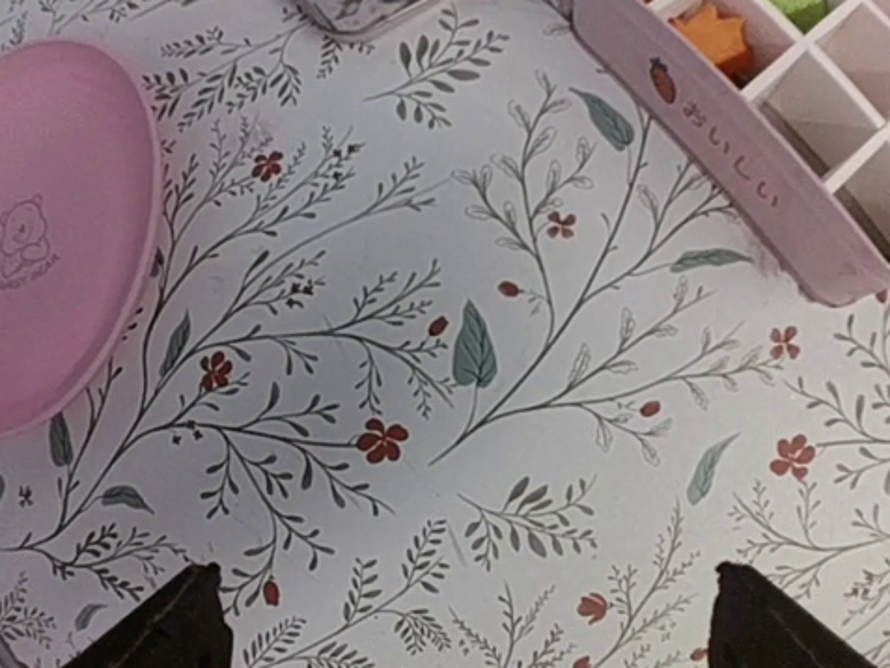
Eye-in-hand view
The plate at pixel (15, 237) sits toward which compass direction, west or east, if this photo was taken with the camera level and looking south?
east
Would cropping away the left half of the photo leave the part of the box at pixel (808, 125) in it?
yes
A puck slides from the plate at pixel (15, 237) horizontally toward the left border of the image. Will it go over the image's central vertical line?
no
